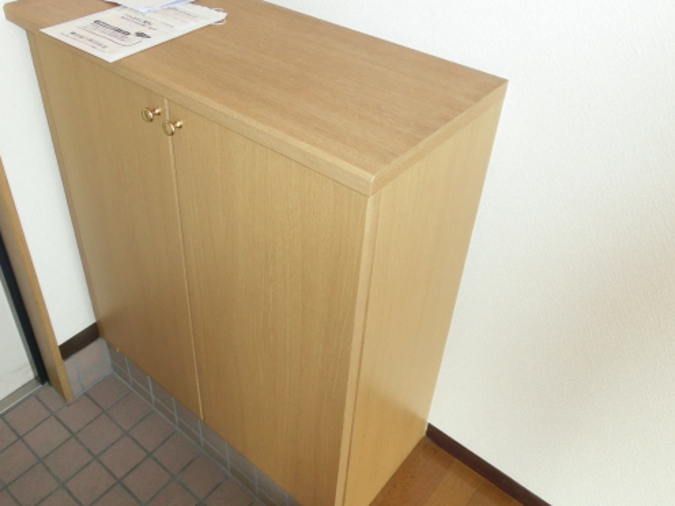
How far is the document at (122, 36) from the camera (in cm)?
115.7
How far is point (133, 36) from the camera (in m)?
1.15
